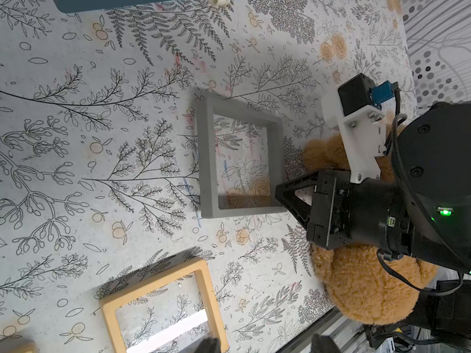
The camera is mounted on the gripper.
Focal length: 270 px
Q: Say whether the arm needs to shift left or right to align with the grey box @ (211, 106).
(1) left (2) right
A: (1) left
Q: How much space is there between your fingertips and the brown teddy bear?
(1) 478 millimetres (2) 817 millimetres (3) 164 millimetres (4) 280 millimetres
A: (4) 280 millimetres
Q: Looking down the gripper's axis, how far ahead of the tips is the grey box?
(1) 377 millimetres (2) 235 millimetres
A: (2) 235 millimetres
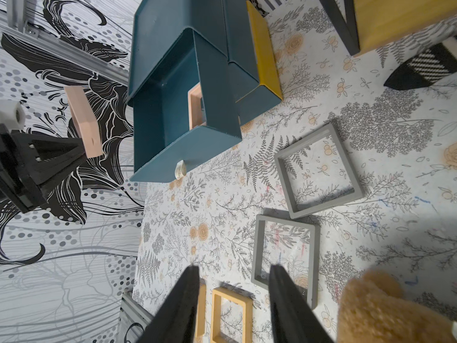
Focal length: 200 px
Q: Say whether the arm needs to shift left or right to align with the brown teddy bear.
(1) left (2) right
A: (2) right
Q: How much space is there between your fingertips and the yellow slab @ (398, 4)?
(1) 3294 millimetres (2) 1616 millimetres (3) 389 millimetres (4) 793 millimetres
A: (3) 389 millimetres
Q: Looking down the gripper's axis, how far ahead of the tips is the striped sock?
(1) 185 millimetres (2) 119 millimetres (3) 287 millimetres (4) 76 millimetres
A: (1) 185 millimetres
